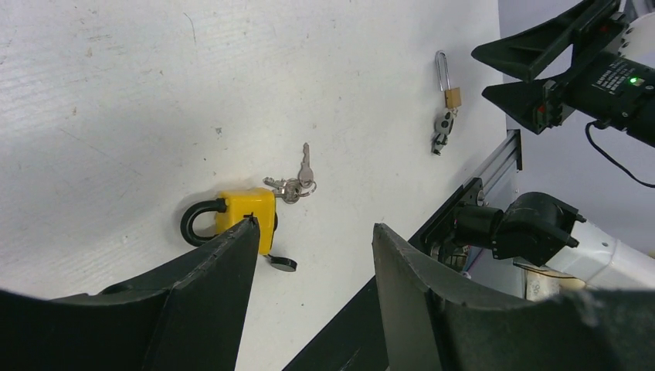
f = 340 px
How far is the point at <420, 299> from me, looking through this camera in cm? 7.2
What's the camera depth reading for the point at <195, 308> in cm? 8.1
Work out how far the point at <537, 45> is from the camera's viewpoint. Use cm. 32.5
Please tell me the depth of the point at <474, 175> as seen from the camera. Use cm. 56.9
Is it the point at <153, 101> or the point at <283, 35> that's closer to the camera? point at <153, 101>
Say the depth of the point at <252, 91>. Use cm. 26.0
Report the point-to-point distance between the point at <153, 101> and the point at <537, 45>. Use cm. 34.9
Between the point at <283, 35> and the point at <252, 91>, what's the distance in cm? 5.7
